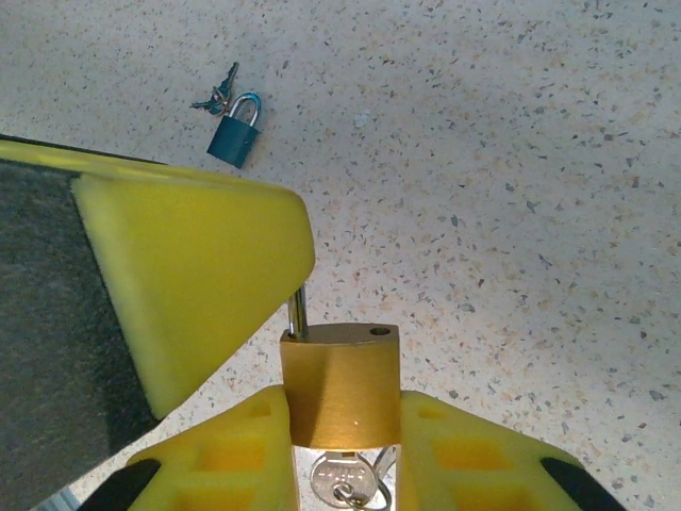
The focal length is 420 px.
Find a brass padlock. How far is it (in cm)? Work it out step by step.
Position in the image: (342, 366)
Edges: (282, 370), (399, 370)
Size in the image = 399 - 282 = 117 px
Physical size ~ 2.5 cm
Depth = focal length * physical size / size in the image = 420 * 2.5 / 117 = 9.0 cm
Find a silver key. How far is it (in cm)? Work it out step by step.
Position in the image: (336, 471)
Edges: (311, 480), (377, 480)
Size in the image = 377 - 311 = 66 px
Physical size ~ 1.6 cm
Depth = focal length * physical size / size in the image = 420 * 1.6 / 66 = 10.2 cm
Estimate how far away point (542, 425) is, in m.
0.159
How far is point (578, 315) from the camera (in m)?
0.159
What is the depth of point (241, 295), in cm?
6.7
